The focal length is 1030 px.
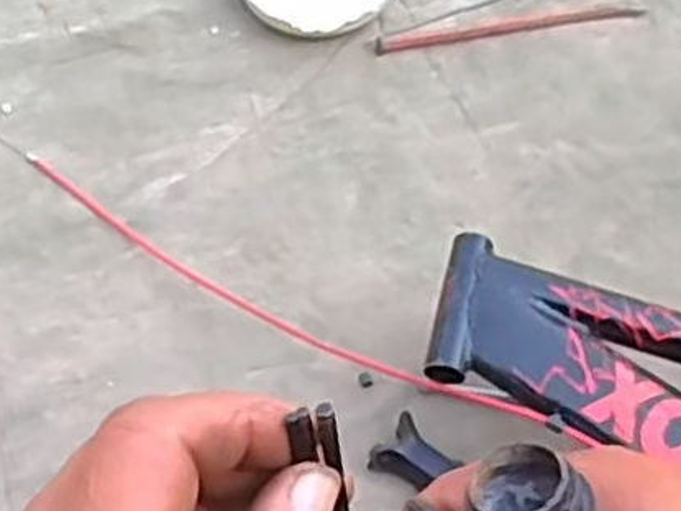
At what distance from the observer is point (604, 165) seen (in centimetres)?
100.8

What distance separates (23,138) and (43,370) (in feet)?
0.794

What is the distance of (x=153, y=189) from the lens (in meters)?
0.975

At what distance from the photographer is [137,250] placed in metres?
0.946

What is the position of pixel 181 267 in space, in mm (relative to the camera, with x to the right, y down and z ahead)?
(-147, 13, 940)

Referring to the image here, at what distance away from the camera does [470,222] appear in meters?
0.972

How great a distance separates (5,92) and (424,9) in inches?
16.97

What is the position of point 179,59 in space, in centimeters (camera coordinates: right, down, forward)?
(-16.3, -18.9, 105.6)

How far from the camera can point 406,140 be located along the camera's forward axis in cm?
102.6

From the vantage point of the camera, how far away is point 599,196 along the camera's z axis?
992 mm

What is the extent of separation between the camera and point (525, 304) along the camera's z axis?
79.1 centimetres

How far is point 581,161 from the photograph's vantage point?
1.009 metres

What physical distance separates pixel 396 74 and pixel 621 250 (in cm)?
28.5

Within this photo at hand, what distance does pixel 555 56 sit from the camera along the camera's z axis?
1.076 meters

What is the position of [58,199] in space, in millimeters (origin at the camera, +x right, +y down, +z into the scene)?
(-266, -49, 968)
